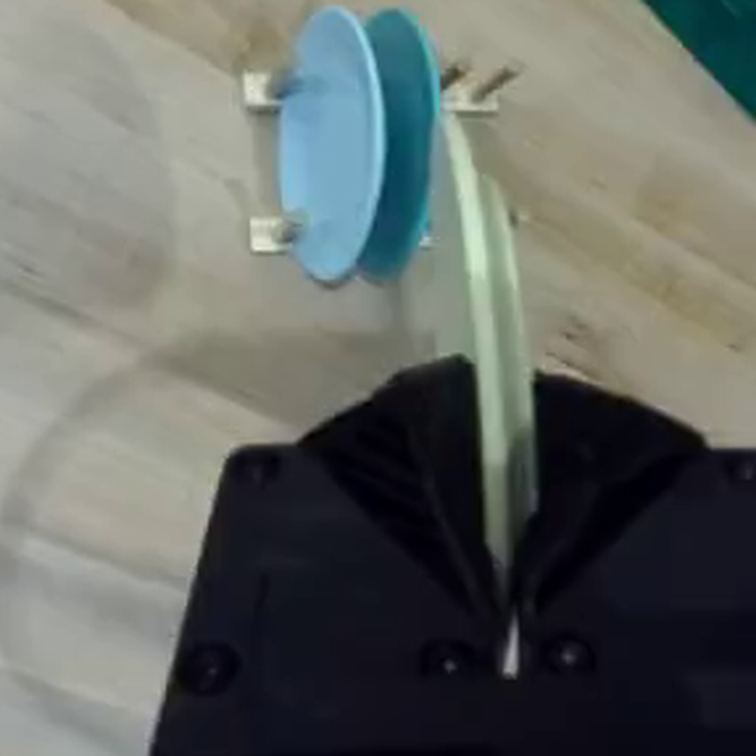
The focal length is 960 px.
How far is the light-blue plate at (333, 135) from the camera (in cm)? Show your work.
Physical size ≈ 11.1 cm
Opposite edges: (333, 9), (333, 283)
Apparent size = 283 − 9 = 274 px
Depth = focal length × physical size ÷ apparent size = 960 × 11.1 ÷ 274 = 38.9 cm
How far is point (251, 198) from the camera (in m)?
0.460
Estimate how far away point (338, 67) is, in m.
0.389
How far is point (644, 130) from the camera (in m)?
0.536
